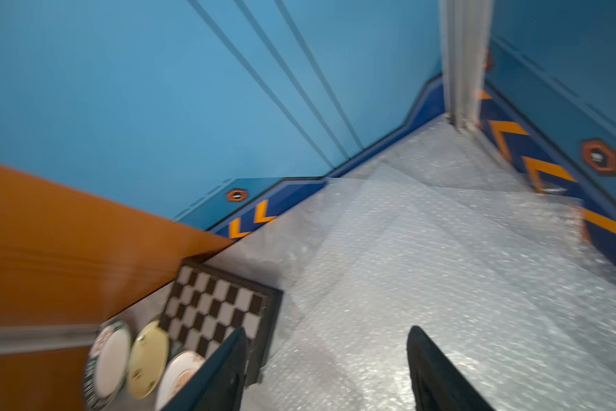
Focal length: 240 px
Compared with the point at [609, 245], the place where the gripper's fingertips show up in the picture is lower.
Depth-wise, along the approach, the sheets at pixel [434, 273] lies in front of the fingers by 218 mm.
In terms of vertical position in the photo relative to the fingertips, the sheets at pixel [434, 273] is further up.
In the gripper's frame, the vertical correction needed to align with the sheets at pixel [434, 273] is 157 mm down.
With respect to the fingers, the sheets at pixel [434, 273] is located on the right.
